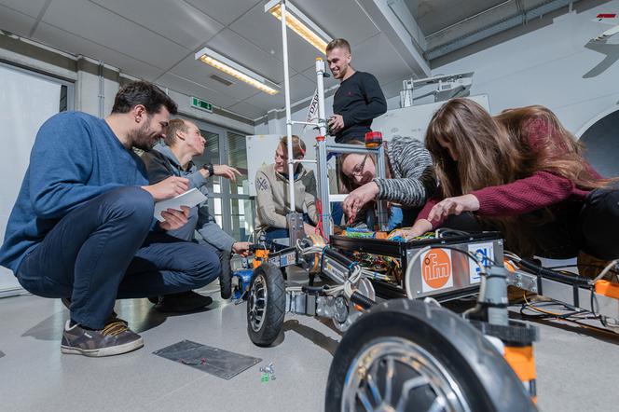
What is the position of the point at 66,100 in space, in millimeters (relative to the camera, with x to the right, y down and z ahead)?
(-2663, -1160, 3211)

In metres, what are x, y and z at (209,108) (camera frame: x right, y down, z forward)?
(-1.63, -1.59, 4.77)

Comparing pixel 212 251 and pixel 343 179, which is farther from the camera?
pixel 343 179

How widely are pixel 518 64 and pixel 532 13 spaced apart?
0.48 metres

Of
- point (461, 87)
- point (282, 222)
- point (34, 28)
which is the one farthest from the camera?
point (461, 87)

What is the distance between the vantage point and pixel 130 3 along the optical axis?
2605 millimetres

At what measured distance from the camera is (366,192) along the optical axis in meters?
1.26

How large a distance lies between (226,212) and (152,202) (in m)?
3.99

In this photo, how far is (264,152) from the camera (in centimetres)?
469

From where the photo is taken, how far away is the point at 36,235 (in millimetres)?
1073

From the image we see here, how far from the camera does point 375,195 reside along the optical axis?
4.22 feet

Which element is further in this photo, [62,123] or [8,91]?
[8,91]

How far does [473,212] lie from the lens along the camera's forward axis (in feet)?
3.75

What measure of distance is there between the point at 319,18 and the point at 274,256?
2.80m

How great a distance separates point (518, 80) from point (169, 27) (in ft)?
12.5

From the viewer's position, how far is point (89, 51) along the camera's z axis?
3229mm

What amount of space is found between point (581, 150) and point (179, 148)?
7.07 ft

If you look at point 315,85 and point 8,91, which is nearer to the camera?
point 8,91

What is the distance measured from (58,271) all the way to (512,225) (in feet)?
5.89

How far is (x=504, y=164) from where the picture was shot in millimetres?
1145

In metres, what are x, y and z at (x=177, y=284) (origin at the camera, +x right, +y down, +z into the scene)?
(-0.60, 0.36, 1.33)

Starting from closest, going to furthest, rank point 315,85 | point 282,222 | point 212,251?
point 212,251
point 282,222
point 315,85

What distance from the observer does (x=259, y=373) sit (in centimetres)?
78
